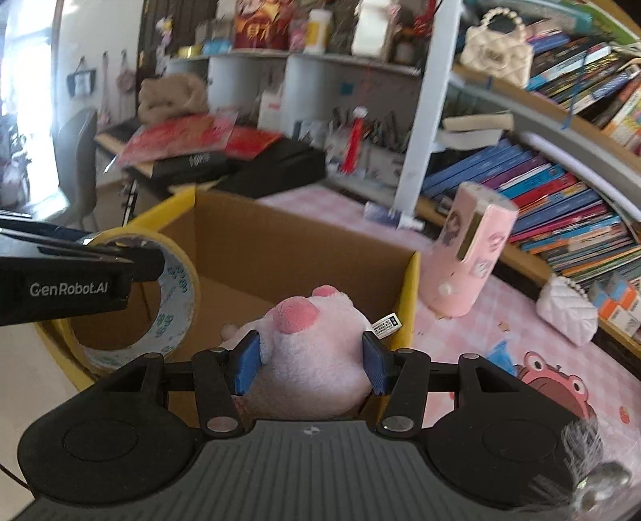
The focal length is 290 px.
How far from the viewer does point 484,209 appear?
278 millimetres

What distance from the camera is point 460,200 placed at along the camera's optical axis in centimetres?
31.4

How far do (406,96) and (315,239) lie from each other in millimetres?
684

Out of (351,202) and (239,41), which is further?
(239,41)

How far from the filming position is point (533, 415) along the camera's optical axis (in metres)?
0.049

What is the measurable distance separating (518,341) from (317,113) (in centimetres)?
78.9

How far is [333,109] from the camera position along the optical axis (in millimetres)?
835

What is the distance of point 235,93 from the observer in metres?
0.981

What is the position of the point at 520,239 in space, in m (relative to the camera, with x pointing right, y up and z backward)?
(0.423, 0.053, -0.489)

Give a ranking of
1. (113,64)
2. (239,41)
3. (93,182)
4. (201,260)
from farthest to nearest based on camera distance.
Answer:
(113,64)
(93,182)
(239,41)
(201,260)

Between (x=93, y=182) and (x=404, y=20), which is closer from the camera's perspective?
(x=404, y=20)

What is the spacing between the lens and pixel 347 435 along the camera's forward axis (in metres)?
0.053

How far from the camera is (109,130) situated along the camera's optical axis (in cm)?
90.4

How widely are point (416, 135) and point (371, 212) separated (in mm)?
168

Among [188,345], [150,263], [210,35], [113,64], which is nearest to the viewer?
[150,263]

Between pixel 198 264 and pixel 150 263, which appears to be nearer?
pixel 150 263

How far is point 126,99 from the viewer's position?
1801 mm

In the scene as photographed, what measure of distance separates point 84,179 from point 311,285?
1289mm

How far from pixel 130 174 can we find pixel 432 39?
744mm

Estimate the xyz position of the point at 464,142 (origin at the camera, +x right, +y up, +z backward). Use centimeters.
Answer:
(28.6, 22.8, -46.2)

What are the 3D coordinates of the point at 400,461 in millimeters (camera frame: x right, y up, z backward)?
(17, -36, -45)

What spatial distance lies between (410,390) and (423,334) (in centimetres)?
29.2

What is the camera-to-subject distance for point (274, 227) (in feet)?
0.940
